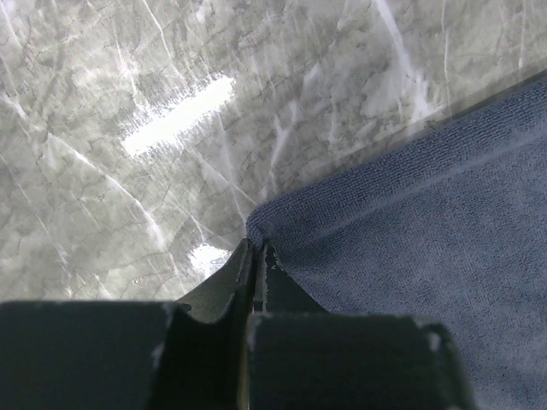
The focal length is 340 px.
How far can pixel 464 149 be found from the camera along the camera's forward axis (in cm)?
13.4

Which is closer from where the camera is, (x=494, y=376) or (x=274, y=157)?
(x=274, y=157)

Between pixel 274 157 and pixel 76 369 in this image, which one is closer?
pixel 76 369

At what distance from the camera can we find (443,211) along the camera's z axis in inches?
5.74

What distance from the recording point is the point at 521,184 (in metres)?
0.141

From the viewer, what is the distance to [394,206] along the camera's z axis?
0.474 ft

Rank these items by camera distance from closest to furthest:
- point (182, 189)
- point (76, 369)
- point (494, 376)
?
point (76, 369) < point (182, 189) < point (494, 376)

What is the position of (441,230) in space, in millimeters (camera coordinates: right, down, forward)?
(76, 10, 149)

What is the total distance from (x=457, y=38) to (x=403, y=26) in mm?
21

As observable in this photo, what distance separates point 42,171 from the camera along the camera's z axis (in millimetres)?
136

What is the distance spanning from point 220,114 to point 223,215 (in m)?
0.043

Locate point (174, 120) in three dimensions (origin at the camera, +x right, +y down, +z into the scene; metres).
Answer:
(-0.038, -0.034, 0.130)

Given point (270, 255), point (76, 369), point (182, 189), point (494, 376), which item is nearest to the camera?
point (76, 369)

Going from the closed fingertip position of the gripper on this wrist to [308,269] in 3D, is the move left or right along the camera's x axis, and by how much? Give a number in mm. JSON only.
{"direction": "right", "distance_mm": 23}

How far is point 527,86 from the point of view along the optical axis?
0.415 feet

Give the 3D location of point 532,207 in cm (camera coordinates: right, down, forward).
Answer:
(11.4, 0.0, 14.5)

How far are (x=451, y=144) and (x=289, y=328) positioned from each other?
0.129 m

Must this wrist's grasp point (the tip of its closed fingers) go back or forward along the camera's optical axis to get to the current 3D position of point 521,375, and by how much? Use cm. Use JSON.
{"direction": "forward", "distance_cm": 3.3}

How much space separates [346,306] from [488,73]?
0.382 ft

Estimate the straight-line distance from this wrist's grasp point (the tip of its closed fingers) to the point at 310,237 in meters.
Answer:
0.023

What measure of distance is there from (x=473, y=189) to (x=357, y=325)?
0.446 ft

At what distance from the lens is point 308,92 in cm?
12.8

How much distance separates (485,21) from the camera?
0.121m

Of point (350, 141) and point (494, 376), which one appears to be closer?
point (350, 141)

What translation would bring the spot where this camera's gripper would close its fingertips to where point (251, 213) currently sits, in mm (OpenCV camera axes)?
(-3, -15, -3)

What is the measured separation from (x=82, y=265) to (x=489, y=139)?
0.604 ft

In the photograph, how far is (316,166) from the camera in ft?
0.457
